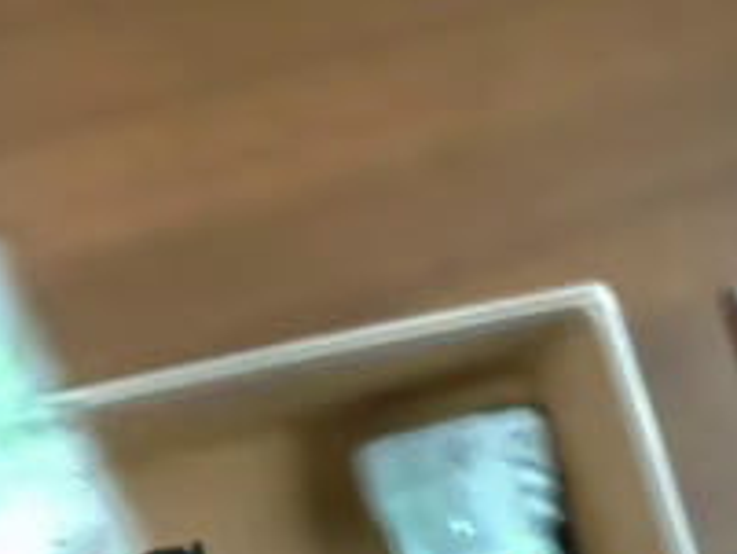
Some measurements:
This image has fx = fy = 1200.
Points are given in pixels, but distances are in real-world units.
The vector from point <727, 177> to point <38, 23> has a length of 25.5cm.
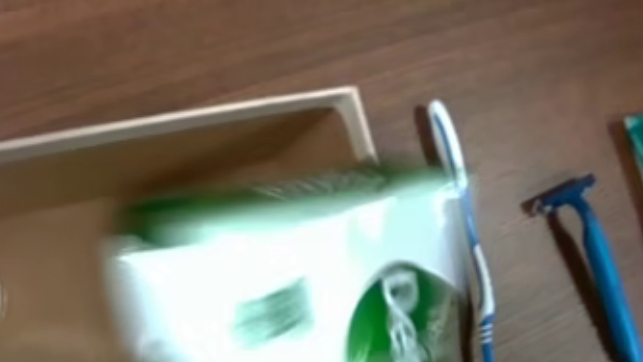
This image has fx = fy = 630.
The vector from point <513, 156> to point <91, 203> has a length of 22.4cm.
